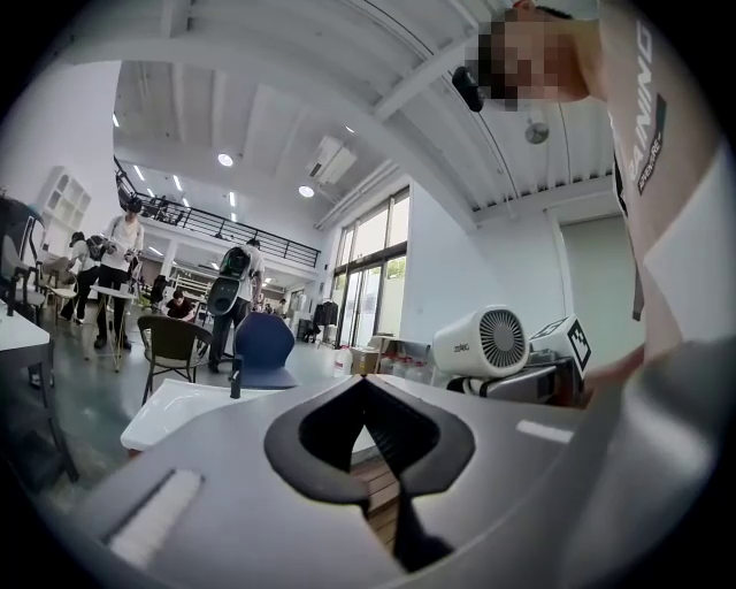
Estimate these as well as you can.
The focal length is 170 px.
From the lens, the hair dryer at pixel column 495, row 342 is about 0.14 m away.
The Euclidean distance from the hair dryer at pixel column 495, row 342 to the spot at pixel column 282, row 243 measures 6.44 m.
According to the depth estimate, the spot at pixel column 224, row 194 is 4.61 m from the camera.
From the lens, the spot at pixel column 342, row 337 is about 4.92 m away.
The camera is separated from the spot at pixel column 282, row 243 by 5.57 m.
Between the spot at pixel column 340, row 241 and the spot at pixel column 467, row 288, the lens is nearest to the spot at pixel column 467, row 288.
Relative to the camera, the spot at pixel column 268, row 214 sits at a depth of 5.29 m.
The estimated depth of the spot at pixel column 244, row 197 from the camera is 4.83 m.
